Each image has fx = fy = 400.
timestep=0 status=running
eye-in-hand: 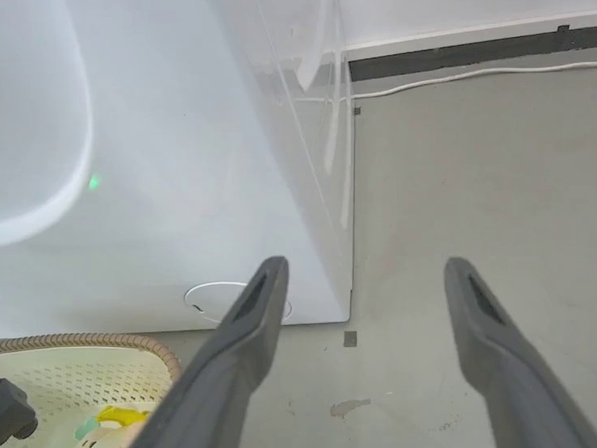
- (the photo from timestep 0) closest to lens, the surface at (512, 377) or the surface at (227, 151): The surface at (512, 377).
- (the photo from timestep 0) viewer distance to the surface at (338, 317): 452 mm.
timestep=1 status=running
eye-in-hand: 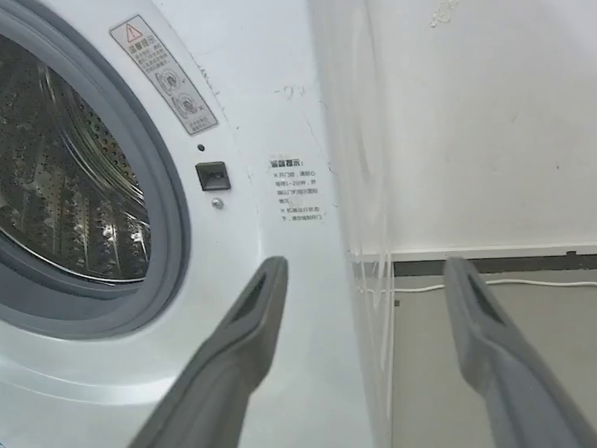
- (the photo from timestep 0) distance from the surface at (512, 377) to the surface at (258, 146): 212 mm.
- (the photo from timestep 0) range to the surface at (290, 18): 321 mm.
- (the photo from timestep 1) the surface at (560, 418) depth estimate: 58 mm.
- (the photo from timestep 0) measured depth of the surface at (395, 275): 516 mm.
